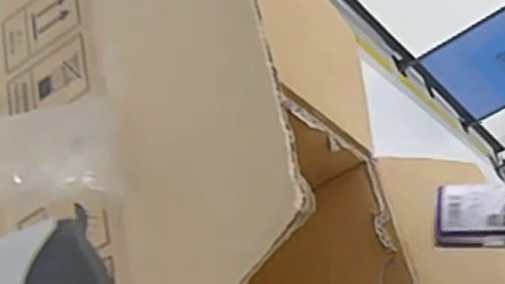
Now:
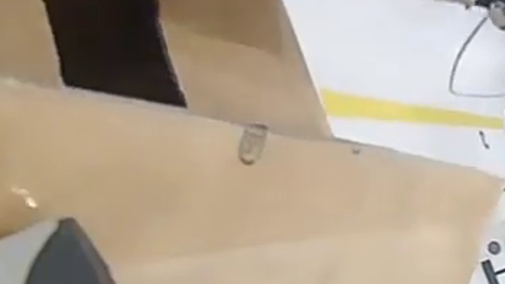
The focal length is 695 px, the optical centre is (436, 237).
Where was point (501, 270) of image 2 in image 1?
out of view
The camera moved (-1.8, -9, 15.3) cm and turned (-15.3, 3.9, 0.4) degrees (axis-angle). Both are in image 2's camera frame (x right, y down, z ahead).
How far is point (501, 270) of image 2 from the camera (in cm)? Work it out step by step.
Match in image 1: out of view, so can't triangulate
Estimated depth ≈ 320.9 cm
